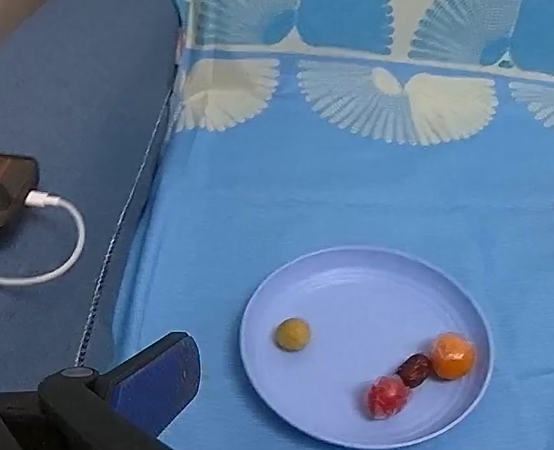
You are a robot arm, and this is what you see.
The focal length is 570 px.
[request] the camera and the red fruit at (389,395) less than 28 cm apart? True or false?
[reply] false
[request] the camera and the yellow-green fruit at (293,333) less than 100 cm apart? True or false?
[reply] true
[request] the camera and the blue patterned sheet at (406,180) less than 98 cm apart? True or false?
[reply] true
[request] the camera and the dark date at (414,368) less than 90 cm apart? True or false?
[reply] true
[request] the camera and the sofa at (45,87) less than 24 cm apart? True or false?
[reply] false
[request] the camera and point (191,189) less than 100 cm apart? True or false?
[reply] true
